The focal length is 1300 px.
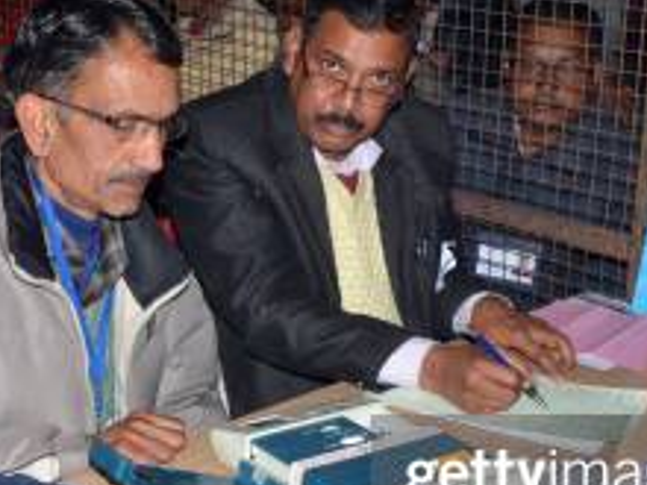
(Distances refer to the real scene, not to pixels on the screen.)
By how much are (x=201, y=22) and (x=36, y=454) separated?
198 centimetres

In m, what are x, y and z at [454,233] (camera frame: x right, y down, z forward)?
(0.28, -0.02, 2.86)

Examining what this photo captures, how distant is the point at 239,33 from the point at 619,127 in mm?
1196

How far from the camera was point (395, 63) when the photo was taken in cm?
247

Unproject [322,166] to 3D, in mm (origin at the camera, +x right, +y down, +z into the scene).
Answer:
(-5, -150, 2586)

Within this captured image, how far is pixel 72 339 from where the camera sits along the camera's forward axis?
2.05 meters

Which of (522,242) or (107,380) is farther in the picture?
(522,242)

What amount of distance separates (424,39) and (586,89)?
48 cm

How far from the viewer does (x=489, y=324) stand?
2518 mm

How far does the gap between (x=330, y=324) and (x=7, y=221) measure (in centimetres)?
64

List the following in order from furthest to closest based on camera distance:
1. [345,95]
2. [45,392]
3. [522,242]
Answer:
1. [522,242]
2. [345,95]
3. [45,392]

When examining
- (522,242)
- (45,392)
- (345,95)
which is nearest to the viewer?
(45,392)

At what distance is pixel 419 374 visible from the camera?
2208mm

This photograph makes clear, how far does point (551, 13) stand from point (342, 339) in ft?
3.32

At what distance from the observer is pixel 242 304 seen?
2.41 metres

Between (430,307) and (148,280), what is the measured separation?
807 mm

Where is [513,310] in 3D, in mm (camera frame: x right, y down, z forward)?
(366, 133, 2565)

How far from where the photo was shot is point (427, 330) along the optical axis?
9.02 feet

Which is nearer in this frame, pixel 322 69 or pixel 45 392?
pixel 45 392

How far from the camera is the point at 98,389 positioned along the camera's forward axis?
2103 mm

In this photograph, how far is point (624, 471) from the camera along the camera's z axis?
1.93m

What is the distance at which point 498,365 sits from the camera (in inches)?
85.9
